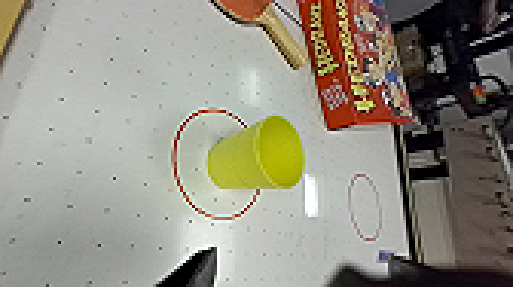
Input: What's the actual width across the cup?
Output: 6 centimeters or so.
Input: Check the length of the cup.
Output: Around 10 centimeters, longest side.
